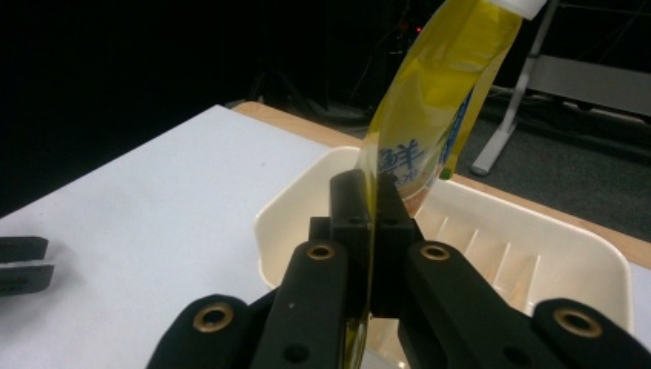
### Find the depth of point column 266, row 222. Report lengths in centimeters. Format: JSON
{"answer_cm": 26.0}

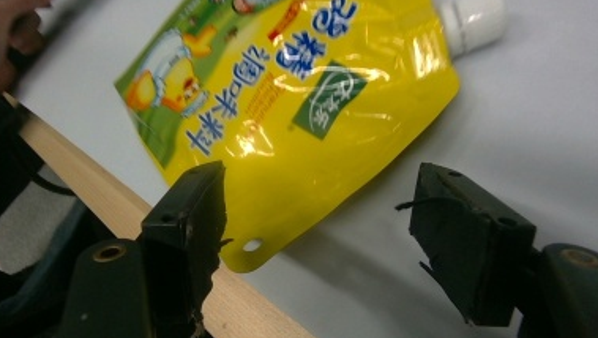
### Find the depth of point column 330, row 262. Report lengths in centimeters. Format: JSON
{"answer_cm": 13.7}

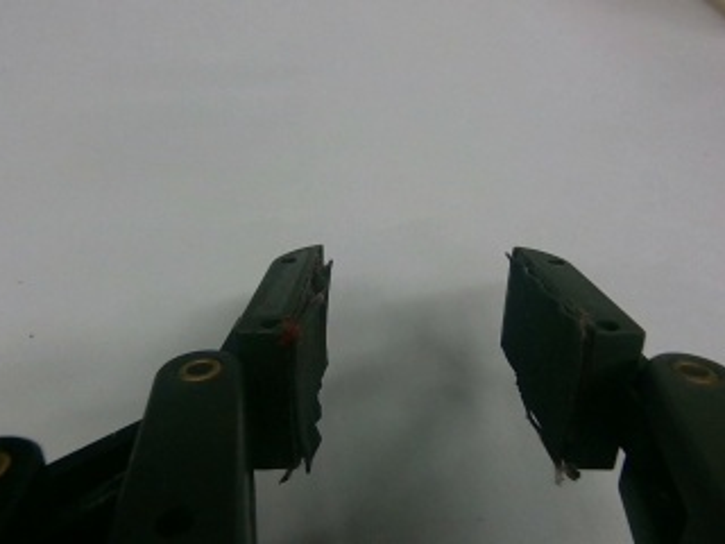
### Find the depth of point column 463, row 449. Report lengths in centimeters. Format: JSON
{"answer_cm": 10.9}

